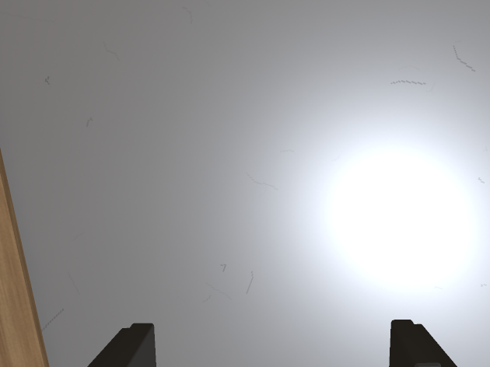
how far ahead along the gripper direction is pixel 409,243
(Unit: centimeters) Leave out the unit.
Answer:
4.1
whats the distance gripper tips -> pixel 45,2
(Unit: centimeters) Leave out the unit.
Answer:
11.7
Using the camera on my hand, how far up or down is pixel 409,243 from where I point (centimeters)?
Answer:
1.8 up
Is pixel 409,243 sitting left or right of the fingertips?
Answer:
right
